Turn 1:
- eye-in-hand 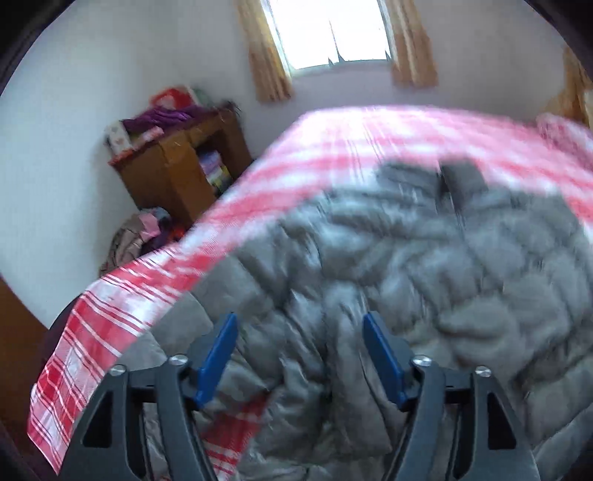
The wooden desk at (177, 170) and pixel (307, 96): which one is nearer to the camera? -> wooden desk at (177, 170)
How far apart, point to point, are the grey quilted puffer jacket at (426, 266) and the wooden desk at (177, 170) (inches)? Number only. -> 61.5
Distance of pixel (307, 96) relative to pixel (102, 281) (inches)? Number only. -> 83.7
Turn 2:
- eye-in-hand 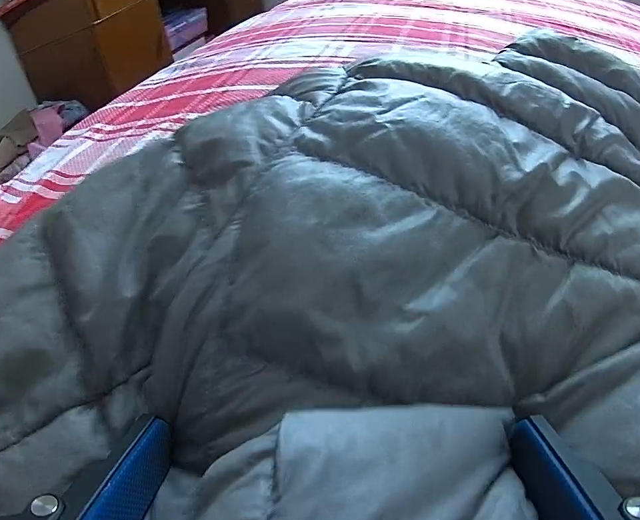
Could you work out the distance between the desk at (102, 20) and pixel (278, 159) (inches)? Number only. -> 56.0
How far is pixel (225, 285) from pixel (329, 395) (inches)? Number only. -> 1.6
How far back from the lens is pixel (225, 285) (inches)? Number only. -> 4.4
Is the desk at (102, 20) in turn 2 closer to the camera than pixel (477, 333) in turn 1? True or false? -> false
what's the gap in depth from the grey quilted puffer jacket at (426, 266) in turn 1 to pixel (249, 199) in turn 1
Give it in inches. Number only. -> 9.6
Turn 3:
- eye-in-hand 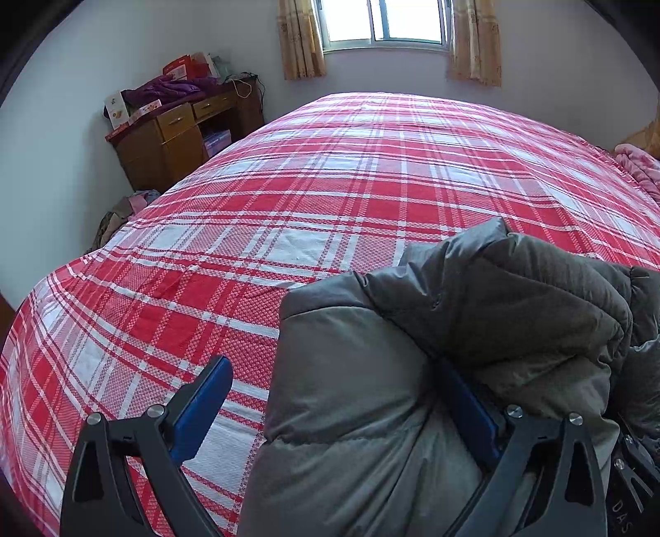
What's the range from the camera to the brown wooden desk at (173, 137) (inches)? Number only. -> 42.0
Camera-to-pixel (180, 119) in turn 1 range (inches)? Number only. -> 49.4
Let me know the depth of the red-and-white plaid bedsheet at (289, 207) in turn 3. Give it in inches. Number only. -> 9.9
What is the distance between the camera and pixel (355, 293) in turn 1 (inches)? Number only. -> 8.2
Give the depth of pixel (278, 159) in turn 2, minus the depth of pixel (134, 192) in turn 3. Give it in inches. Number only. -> -47.4
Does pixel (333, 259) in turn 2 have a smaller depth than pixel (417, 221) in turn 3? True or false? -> true
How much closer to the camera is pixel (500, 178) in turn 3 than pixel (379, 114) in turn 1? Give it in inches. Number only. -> 26.0
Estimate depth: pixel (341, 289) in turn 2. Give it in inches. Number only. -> 4.2
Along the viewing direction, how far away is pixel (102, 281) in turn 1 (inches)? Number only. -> 13.5
